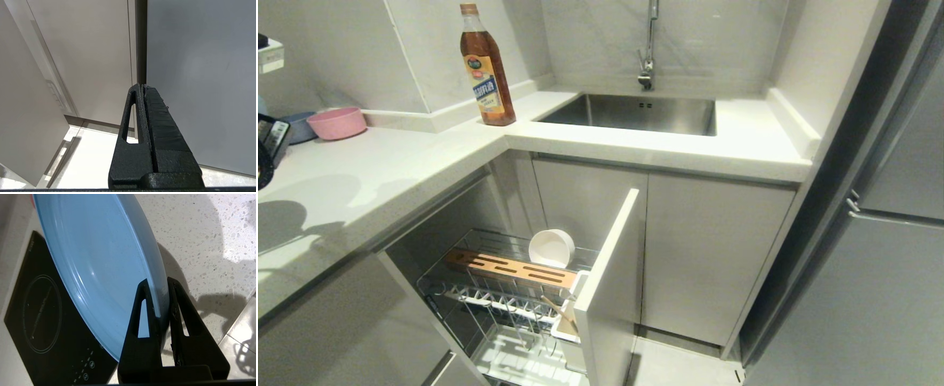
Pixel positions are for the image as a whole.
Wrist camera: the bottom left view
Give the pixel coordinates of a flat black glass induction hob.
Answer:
[35,322]

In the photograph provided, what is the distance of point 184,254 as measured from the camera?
0.742 feet

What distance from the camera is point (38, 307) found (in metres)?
0.46

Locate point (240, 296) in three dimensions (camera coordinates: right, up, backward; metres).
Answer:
(0.125, -0.007, -0.181)

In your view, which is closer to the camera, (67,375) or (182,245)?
(182,245)

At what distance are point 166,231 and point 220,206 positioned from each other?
7.4 cm

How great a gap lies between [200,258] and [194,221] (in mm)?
50

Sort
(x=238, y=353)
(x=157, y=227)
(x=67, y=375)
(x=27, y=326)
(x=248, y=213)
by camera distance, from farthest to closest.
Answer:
(x=238, y=353), (x=27, y=326), (x=67, y=375), (x=157, y=227), (x=248, y=213)

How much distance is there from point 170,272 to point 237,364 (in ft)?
3.26

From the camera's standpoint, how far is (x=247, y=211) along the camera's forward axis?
182 millimetres

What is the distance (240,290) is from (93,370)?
268mm

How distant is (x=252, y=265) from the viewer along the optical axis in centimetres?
17.6

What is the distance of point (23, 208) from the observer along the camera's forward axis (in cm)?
56.0

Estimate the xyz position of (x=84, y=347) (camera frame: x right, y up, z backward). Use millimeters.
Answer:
(-80, -109, -333)

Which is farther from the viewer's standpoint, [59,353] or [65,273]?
[59,353]

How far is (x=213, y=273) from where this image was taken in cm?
20.1

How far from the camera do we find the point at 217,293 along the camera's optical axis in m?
0.20

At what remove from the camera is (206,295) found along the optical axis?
0.671 ft
